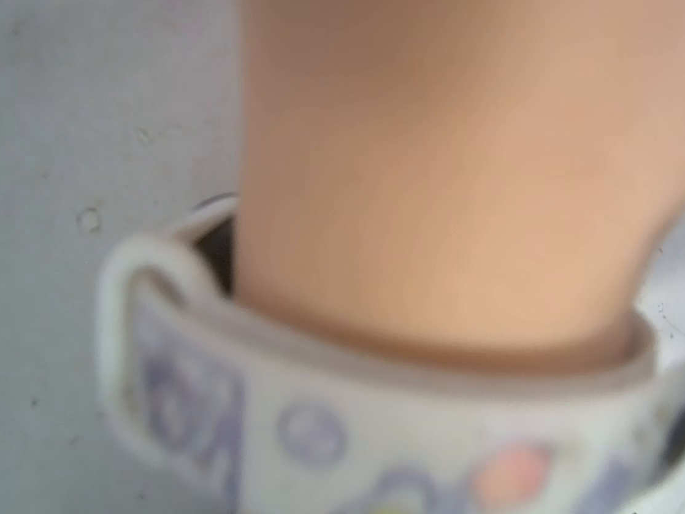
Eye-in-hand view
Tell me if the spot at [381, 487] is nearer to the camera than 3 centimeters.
No.
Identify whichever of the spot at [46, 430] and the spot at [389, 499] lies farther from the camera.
The spot at [46, 430].
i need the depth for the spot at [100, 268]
7.2 centimeters.
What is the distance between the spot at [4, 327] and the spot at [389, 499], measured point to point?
6.4 centimeters.
